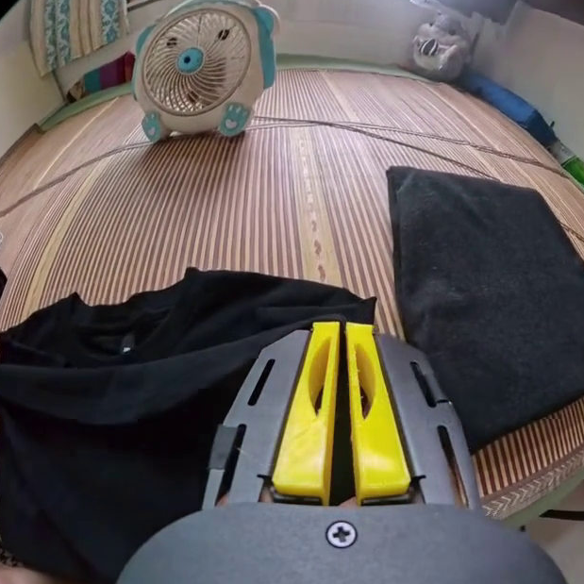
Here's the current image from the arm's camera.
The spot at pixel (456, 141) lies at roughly 54.7 centimeters from the camera.
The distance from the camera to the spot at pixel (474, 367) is 19.4 centimeters.
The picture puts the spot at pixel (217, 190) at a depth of 41.3 centimeters.
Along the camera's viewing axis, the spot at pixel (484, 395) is 17.9 centimeters out.
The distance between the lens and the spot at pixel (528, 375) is 18.2 centimeters.
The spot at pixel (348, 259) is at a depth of 32.1 centimeters.
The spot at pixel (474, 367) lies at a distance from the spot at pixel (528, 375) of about 7.1 centimeters.
